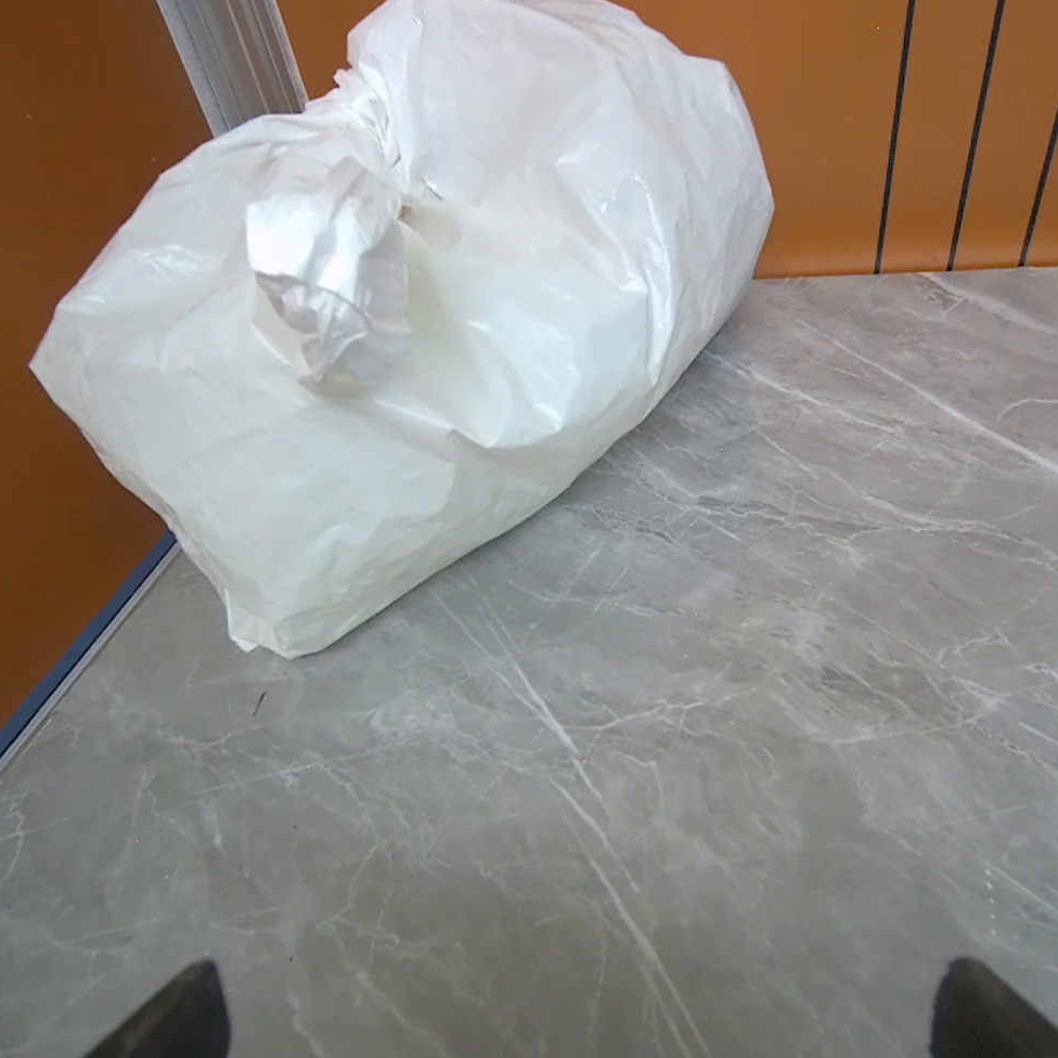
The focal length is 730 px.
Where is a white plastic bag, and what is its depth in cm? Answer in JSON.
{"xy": [527, 289], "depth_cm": 21.0}
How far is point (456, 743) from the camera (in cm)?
21.8
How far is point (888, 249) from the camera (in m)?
0.406
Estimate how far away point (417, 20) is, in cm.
25.0
